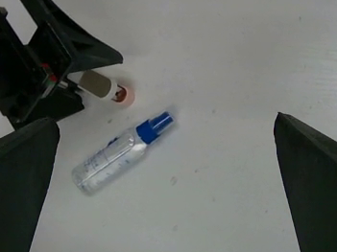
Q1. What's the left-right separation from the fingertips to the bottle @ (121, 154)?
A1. Left: 54 millimeters

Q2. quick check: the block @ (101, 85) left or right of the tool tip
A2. Left

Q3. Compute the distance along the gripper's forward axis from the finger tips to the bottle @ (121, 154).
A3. 112 millimeters

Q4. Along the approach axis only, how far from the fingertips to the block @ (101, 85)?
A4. 180 millimeters

